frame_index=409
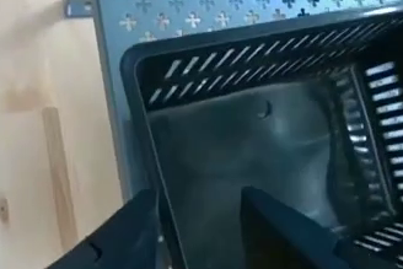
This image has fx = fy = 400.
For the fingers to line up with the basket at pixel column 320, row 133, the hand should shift 2.7 inches to the right.
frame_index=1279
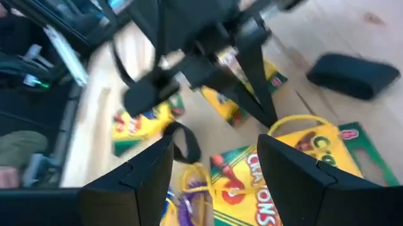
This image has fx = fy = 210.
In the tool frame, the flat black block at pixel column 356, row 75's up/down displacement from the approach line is 1.2 inches up.
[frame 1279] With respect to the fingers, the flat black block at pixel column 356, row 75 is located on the right.
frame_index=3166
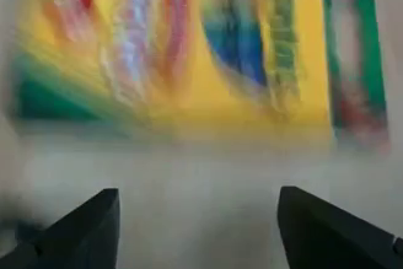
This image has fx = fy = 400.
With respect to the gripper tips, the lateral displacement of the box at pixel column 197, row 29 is 0.1 inches to the left.
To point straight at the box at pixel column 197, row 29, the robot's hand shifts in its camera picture up.
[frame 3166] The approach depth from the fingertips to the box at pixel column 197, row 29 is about 1.4 inches.
